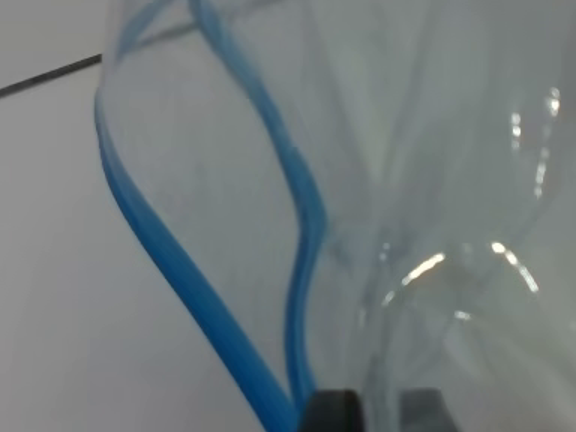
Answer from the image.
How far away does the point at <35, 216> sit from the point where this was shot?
I'd estimate 66.0 cm.
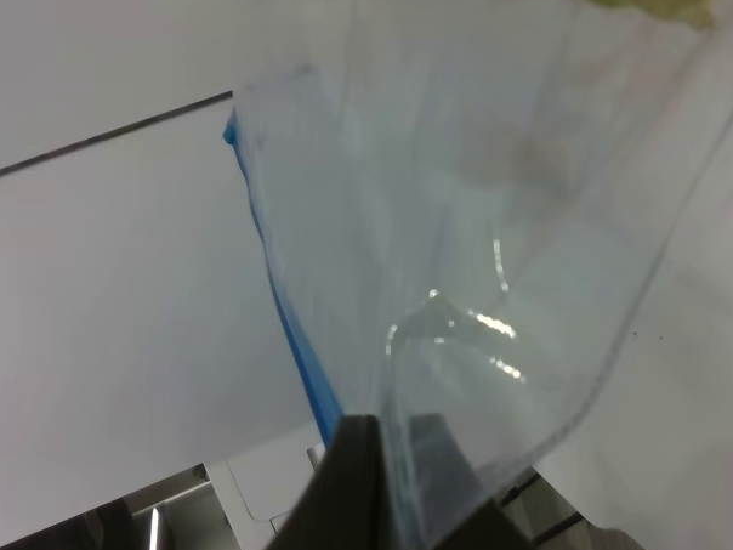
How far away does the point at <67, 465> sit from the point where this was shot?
I'd estimate 72.1 cm.
